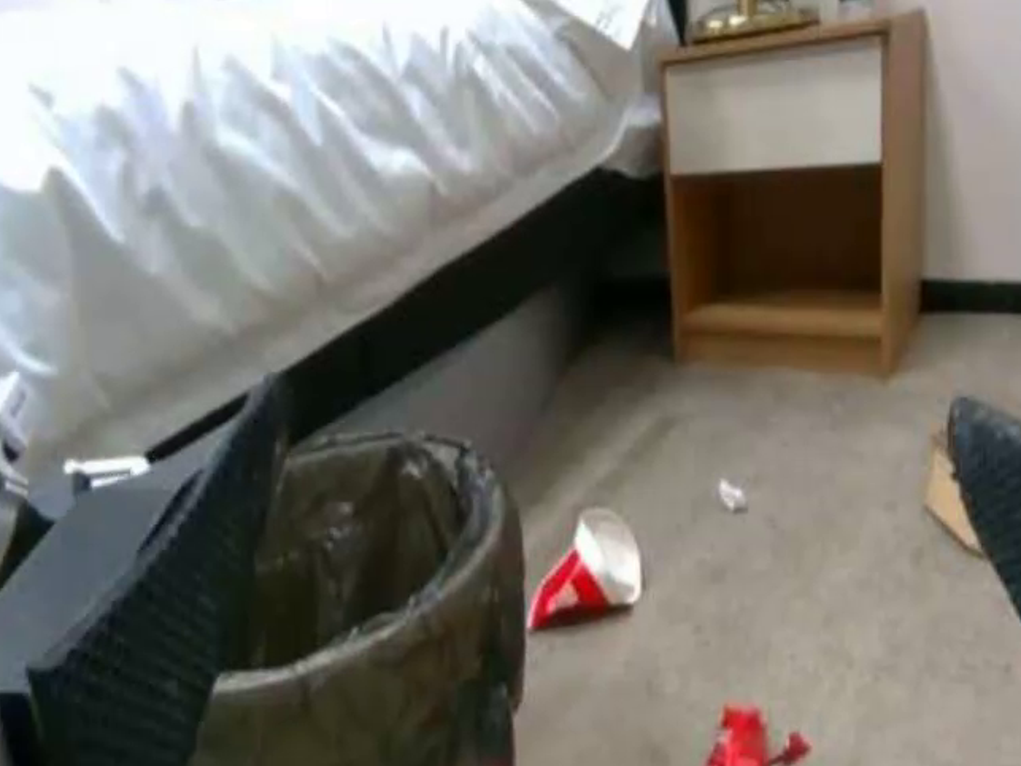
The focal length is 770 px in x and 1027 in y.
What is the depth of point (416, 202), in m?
0.895
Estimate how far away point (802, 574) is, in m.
0.873
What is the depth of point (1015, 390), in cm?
116.2
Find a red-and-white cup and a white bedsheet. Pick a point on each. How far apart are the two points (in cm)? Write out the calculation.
Red-and-white cup: at (596, 580), depth ~ 84.8 cm
White bedsheet: at (157, 199), depth ~ 65.4 cm
Offset in the image plane ~ 46.9 cm
Depth offset = 84.8 - 65.4 = 19.4 cm
Total distance = sqrt(offset in the image plane**2 + depth offset**2) = sqrt(46.9**2 + 19.4**2) = 50.8 cm
